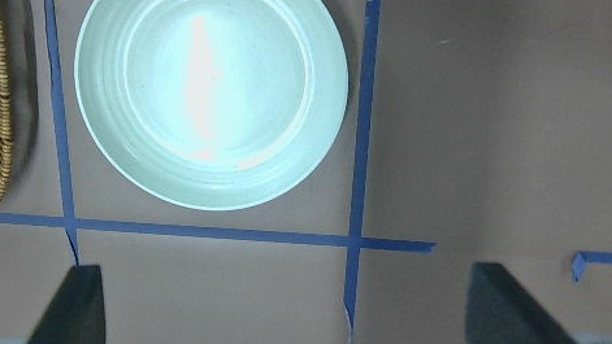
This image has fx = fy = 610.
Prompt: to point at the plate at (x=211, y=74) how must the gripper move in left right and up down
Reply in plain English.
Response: 39mm to the left and 20mm up, roughly.

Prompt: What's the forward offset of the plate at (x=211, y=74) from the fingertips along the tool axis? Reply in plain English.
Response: Around 298mm forward.

